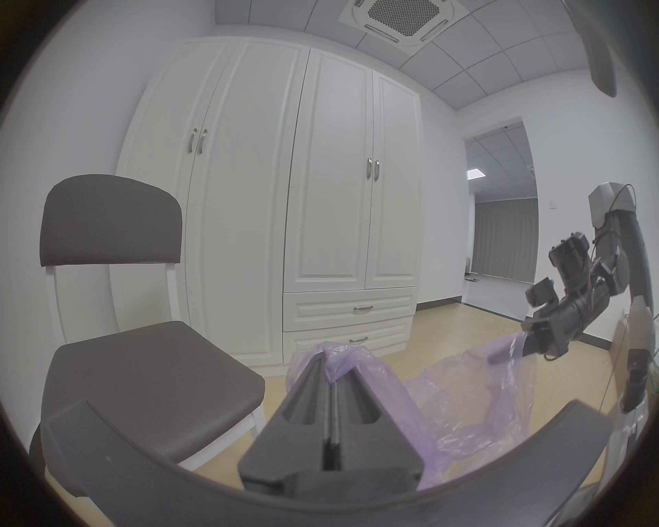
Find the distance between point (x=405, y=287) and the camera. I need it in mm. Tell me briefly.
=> From the viewpoint of this photo, point (x=405, y=287) is 970mm away.
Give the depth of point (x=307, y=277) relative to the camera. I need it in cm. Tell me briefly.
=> The depth of point (x=307, y=277) is 76.4cm.
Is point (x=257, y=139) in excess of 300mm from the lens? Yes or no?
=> yes
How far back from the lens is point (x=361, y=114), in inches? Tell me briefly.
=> From the lens, point (x=361, y=114) is about 29.5in away.
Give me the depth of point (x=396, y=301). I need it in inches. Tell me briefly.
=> From the viewpoint of this photo, point (x=396, y=301) is 37.8in away.
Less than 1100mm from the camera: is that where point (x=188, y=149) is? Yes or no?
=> yes
